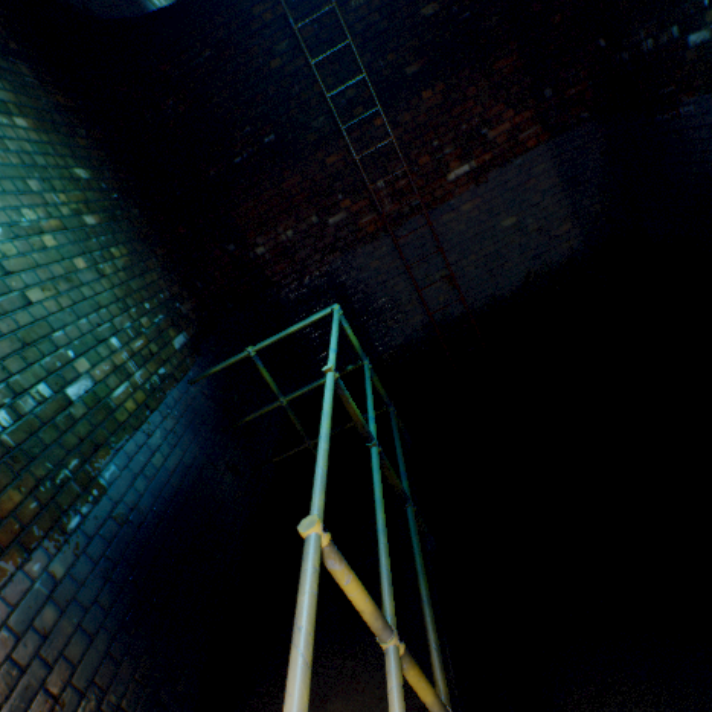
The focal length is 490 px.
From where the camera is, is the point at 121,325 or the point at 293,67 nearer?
the point at 121,325

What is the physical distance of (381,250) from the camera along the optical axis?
19.2ft

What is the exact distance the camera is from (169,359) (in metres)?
4.02

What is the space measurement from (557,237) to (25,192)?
5.17 m

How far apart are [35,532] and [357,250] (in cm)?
442

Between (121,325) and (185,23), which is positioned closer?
(121,325)

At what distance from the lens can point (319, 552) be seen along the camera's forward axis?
4.17ft

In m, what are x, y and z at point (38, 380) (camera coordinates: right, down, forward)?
(-1.67, 0.14, 2.65)

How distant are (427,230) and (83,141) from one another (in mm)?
3480

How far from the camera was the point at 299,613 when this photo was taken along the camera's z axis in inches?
42.3

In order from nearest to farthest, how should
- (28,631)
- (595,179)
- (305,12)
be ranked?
(28,631) → (305,12) → (595,179)

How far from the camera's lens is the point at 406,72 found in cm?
525

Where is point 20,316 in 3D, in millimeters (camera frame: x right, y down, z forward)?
(-1821, -205, 2763)

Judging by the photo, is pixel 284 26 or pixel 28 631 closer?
pixel 28 631

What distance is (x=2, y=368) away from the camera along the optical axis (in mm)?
2479

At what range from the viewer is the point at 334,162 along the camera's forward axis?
5.53 metres

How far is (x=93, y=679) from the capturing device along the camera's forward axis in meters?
2.08

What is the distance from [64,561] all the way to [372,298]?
4.41 meters

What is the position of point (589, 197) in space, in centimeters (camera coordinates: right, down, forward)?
(265, -177, 554)

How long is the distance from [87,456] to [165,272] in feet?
8.03

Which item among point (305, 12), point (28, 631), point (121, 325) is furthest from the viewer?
point (305, 12)

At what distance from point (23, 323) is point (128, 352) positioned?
816 millimetres

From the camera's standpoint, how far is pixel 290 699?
888 millimetres
